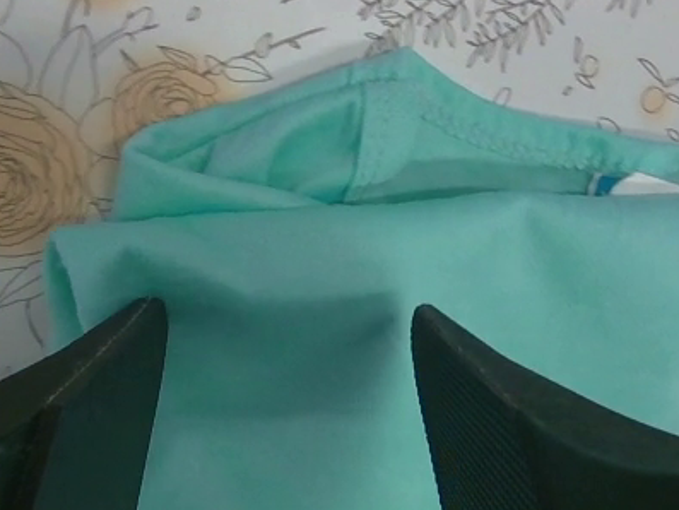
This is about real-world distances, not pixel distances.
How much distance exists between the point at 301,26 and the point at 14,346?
0.11 m

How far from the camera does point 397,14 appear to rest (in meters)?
0.17

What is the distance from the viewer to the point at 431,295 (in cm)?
16.9

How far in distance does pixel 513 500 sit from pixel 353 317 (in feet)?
0.27

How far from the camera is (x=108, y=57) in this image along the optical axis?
15.2 centimetres

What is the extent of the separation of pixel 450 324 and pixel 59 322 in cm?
8.9

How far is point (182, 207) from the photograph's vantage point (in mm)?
153

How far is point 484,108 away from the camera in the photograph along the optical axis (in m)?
0.19

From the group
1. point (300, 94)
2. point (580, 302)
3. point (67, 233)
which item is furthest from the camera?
point (580, 302)

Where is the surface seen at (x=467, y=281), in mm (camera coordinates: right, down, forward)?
(32, 7, 172)

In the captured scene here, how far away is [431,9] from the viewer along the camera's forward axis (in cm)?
17.8

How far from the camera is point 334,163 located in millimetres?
168

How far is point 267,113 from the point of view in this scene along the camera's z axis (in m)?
0.16

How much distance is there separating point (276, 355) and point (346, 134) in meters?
0.06

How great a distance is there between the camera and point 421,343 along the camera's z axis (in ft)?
0.45

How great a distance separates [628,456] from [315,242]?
9.6cm

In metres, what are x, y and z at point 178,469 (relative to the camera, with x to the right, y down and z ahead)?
(-0.040, 0.054, 0.166)

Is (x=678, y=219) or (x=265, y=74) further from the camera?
(x=678, y=219)

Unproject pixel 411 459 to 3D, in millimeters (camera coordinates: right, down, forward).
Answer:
(19, 54, 180)

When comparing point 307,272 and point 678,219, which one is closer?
point 307,272

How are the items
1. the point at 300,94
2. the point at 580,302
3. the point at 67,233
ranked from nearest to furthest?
the point at 67,233
the point at 300,94
the point at 580,302

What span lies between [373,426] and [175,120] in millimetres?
91
